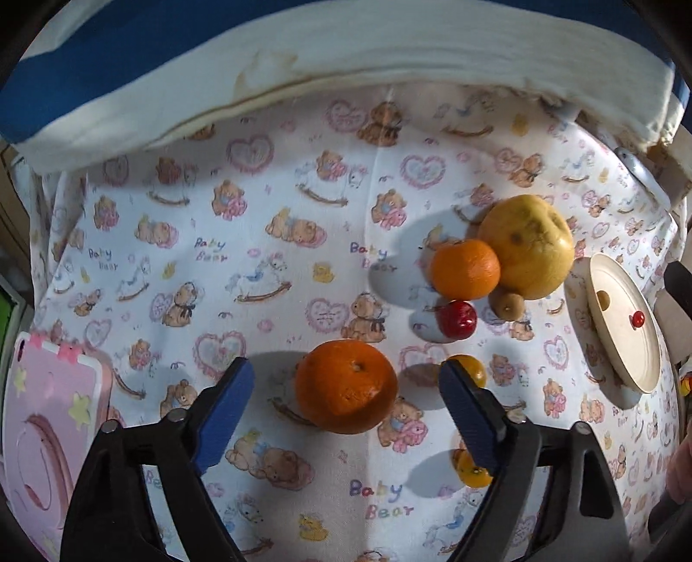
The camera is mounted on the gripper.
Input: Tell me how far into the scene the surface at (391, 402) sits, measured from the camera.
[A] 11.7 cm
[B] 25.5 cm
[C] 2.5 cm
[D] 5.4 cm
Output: [A] 11.7 cm
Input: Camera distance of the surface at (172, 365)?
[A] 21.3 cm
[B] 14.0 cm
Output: [B] 14.0 cm
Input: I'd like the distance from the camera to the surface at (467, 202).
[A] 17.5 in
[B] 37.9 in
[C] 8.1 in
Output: [C] 8.1 in
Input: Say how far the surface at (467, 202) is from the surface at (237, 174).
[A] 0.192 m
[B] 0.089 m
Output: [A] 0.192 m
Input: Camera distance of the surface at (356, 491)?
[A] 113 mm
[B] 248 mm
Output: [A] 113 mm
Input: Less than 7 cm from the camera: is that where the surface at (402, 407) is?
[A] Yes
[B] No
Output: [B] No
